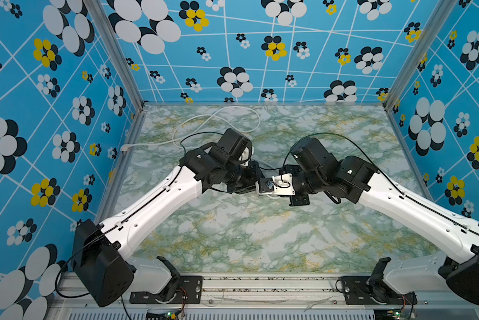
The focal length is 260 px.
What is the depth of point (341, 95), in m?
1.240
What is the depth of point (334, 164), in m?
0.564
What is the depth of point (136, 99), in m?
1.220
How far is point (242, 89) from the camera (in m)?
1.220
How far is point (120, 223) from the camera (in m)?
0.425
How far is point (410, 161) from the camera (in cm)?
108.7
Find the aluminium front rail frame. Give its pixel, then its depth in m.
(323, 303), 0.733 m
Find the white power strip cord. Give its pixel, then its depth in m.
(124, 148), 1.079 m
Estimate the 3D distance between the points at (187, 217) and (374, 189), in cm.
63.4
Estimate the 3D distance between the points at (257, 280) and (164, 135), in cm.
66.4
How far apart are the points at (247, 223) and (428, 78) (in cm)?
87.7
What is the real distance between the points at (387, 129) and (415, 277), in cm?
70.6
